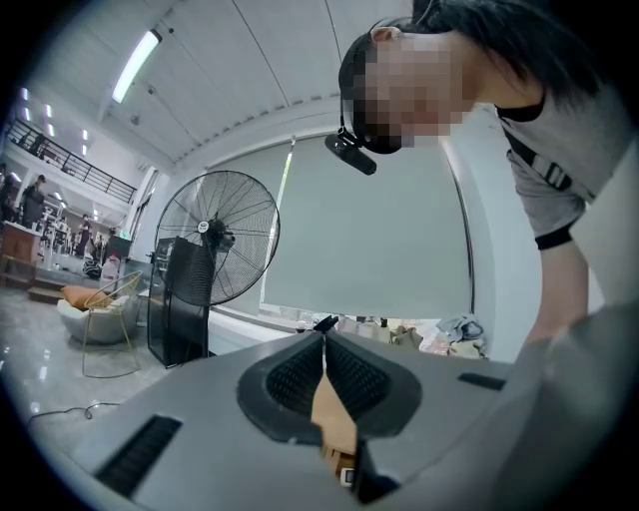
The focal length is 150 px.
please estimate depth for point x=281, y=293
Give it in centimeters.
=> 124.0 cm.
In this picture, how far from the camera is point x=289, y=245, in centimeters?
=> 130.9 cm.
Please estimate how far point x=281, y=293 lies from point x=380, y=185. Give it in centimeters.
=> 130.7 cm.
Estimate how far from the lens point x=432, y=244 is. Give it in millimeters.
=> 1053 mm.
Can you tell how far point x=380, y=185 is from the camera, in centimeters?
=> 123.1 cm.
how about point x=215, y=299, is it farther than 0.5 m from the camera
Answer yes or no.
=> Yes.
